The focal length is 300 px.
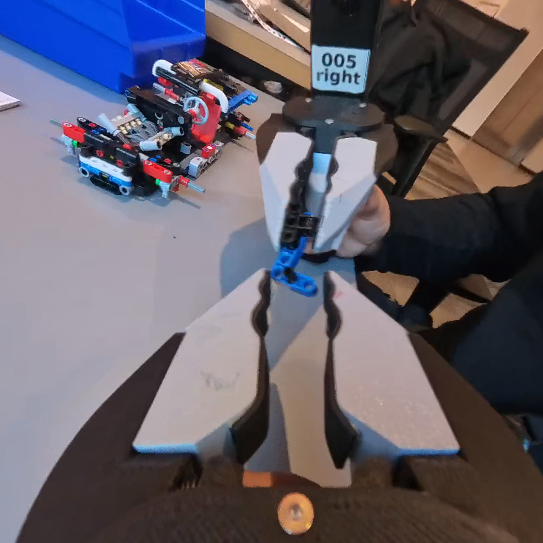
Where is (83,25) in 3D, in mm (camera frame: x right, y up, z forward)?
(-186, 244, 352)

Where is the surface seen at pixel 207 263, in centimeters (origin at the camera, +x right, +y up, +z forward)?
(-4.9, 0.4, 24.9)

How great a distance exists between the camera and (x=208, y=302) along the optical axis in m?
0.223

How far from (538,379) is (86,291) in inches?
12.60

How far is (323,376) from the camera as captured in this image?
20.8 centimetres

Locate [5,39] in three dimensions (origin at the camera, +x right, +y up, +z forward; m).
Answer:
(-0.283, 0.245, 0.383)

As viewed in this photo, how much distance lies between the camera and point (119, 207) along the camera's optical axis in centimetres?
26.1

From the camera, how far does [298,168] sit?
0.600 feet

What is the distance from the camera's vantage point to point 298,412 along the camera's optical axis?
0.184m

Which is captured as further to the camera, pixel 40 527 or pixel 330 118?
pixel 330 118

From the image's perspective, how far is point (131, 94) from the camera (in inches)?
11.43

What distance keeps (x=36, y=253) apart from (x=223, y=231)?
0.132 m

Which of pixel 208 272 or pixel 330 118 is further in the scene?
pixel 208 272

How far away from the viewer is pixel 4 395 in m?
0.148

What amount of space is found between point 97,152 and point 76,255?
0.092 m

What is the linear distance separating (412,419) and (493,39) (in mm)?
1394

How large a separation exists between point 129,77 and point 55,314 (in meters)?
0.317

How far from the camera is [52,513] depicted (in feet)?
0.173

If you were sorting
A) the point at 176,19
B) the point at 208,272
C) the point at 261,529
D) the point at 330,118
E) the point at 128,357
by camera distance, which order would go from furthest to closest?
1. the point at 176,19
2. the point at 208,272
3. the point at 330,118
4. the point at 128,357
5. the point at 261,529

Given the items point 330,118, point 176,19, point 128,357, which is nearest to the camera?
point 128,357

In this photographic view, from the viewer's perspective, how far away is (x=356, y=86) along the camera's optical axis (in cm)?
23.5

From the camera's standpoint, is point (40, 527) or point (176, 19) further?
point (176, 19)

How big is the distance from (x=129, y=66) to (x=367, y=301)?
1.283 feet
